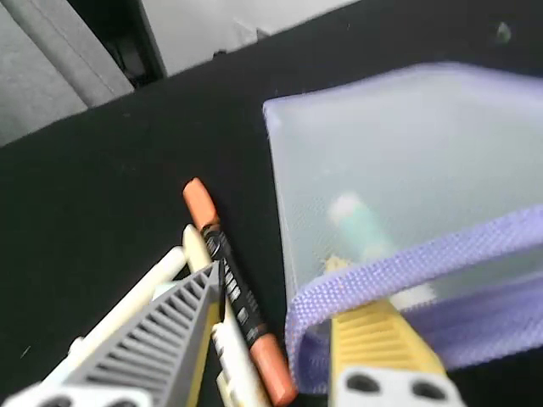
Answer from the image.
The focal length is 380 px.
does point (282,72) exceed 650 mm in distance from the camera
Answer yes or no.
no
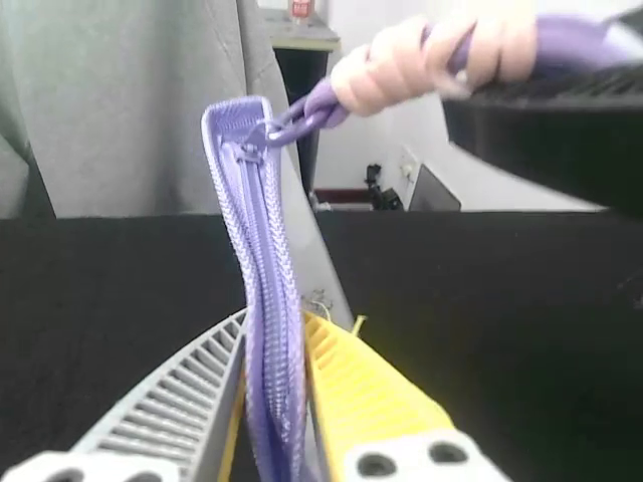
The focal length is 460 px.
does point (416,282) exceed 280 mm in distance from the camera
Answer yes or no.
yes
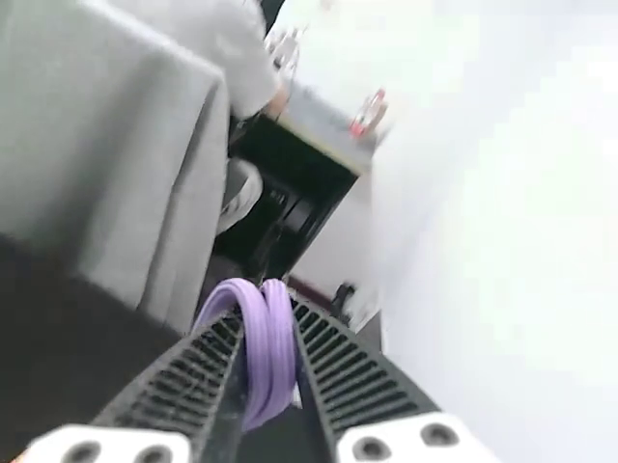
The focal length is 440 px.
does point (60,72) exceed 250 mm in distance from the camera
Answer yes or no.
yes
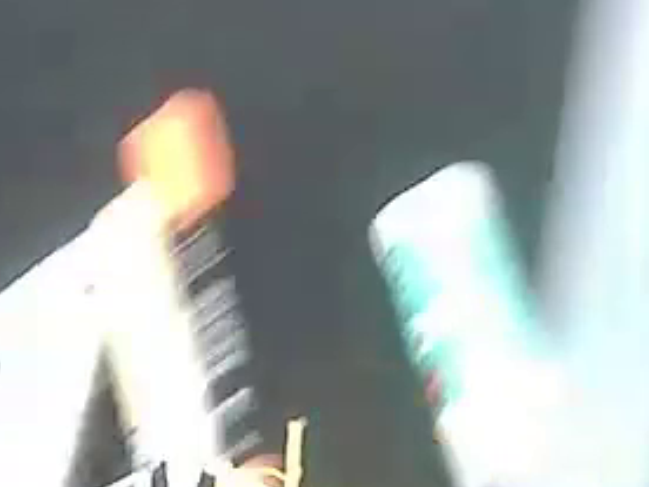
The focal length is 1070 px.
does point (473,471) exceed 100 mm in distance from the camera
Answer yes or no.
yes
